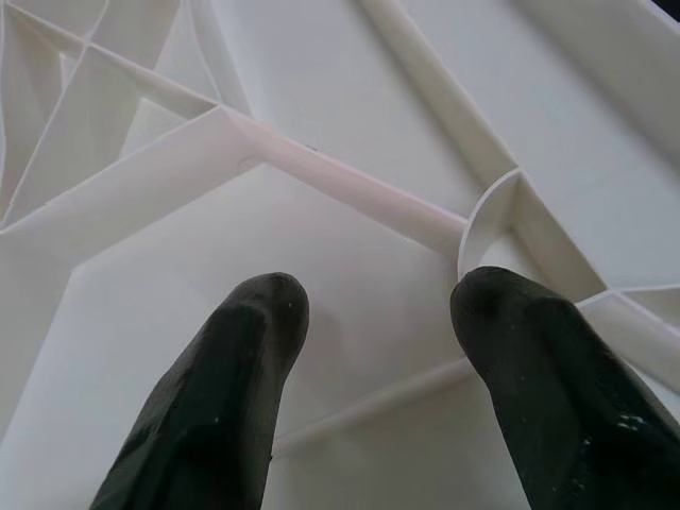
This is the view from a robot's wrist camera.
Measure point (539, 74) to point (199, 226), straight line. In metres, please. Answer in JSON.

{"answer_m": 0.130}

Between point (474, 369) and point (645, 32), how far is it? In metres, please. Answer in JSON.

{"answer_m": 0.109}

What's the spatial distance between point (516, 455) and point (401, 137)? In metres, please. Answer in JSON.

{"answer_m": 0.105}

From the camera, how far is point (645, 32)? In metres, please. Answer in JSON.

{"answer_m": 0.124}

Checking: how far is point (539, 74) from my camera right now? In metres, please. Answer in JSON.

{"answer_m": 0.144}

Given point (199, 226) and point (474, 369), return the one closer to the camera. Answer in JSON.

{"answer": "point (474, 369)"}

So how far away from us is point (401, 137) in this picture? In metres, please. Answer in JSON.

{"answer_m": 0.148}

